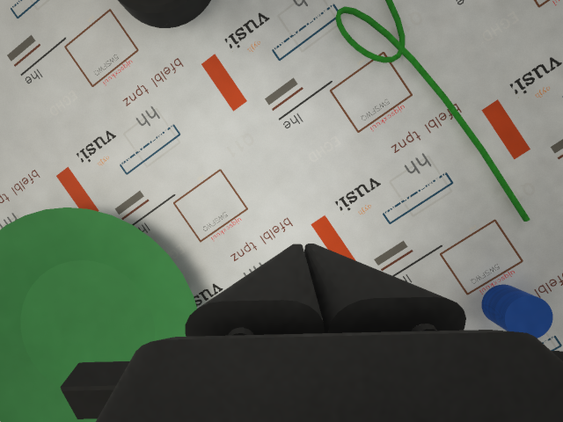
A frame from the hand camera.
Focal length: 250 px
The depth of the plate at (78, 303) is 0.222 m.
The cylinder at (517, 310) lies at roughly 0.181 m from the camera.
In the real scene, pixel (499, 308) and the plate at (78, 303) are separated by 0.348 m, point to point.
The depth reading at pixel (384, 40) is 0.196 m.
